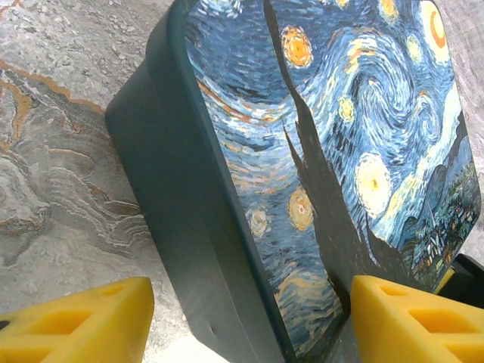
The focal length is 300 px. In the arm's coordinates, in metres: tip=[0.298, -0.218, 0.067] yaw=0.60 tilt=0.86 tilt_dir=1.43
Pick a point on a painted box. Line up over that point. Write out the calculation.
Painted box: at (318, 106)
Going straight down, the gripper lands at: (249, 293)
Offset right in the picture ≈ 0.010 m
Offset up in the picture ≈ 0.057 m
Picture right, in the arm's axes = (cos(yaw), sin(yaw)) = (cos(0.60), sin(0.60)) = (0.825, 0.565)
Picture up, in the arm's axes = (-sin(yaw), cos(yaw)) = (-0.565, 0.825)
Move = offset right × picture right + offset up × picture up = 0.010 × (0.825, 0.565) + 0.057 × (-0.565, 0.825) = (-0.024, 0.053) m
Target = tip + move = (0.298, -0.218) + (-0.024, 0.053) = (0.274, -0.165) m
Length of the move = √((-0.024)² + 0.053²) = 0.058 m
Lined up to begin with (within 0.02 m)? 0.058 ≥ 0.02, so no
